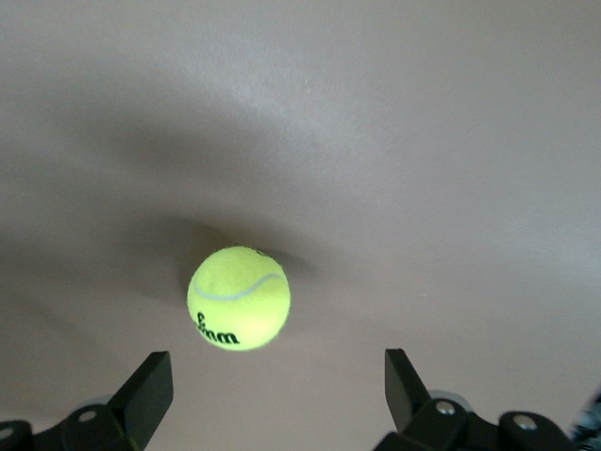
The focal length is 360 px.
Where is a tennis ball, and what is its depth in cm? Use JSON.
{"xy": [238, 290], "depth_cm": 22.0}
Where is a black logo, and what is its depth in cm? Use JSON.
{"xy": [222, 337], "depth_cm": 22.4}
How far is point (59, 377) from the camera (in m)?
0.268
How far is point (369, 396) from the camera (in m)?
0.321
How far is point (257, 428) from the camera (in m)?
0.310
